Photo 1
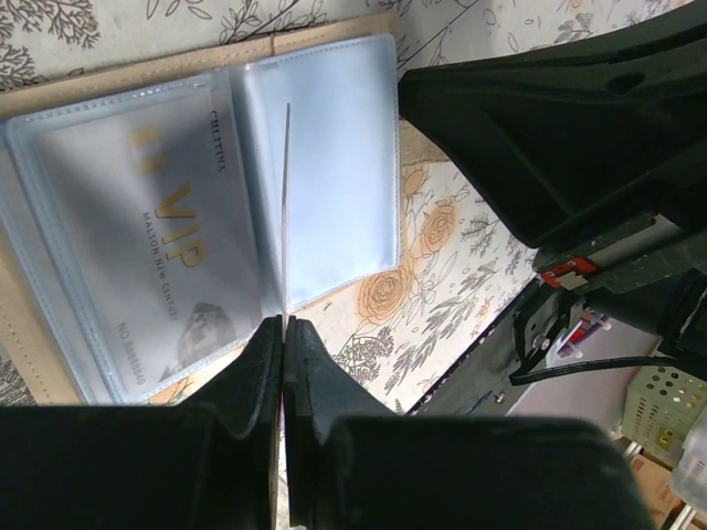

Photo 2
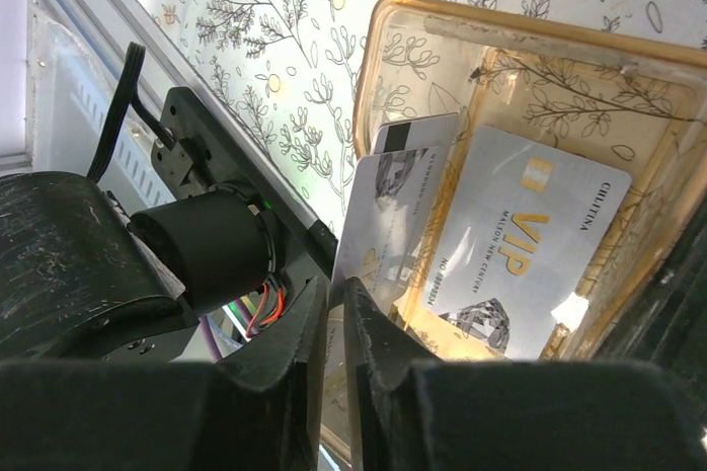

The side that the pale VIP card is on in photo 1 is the left.
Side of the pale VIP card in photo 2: right.
